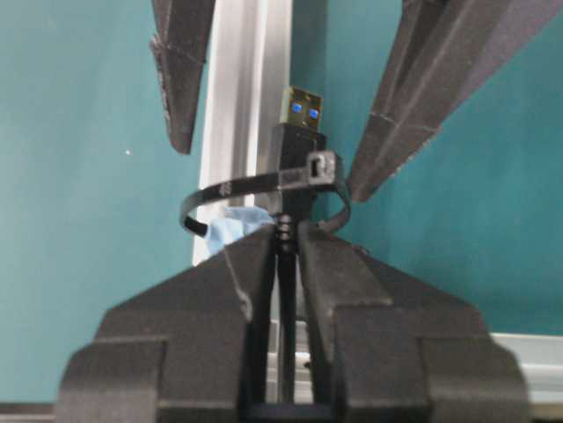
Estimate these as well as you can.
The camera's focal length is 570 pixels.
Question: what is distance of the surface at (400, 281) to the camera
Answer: The camera is 9.9 cm from the surface at (400, 281).

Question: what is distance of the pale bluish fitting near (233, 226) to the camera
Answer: The camera is 18.4 cm from the pale bluish fitting near (233, 226).

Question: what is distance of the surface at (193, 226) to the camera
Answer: The camera is 16.9 cm from the surface at (193, 226).

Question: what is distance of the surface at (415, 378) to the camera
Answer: The camera is 7.2 cm from the surface at (415, 378).

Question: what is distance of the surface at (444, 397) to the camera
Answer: The camera is 6.9 cm from the surface at (444, 397).

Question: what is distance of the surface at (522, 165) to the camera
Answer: The camera is 25.1 cm from the surface at (522, 165).

